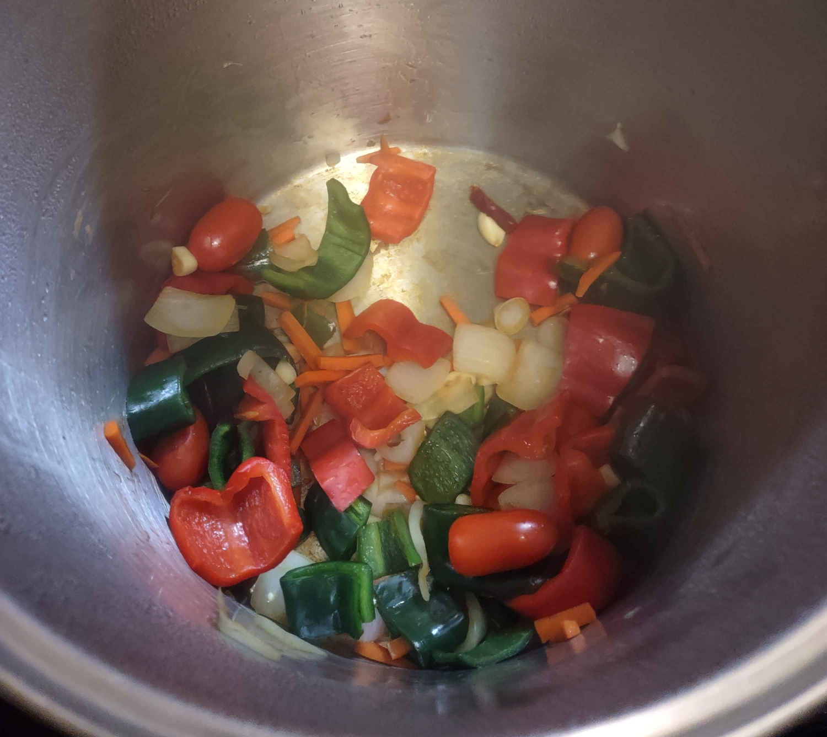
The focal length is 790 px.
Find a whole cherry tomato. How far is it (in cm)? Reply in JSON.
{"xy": [499, 541], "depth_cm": 25.7}
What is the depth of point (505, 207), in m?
0.345
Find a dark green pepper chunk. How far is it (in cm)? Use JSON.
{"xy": [478, 583], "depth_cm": 26.3}
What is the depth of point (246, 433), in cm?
27.8
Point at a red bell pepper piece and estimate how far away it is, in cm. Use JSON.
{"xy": [237, 523], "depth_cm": 26.8}
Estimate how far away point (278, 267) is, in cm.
31.8
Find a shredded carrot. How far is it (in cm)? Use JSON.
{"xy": [349, 362], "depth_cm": 30.6}
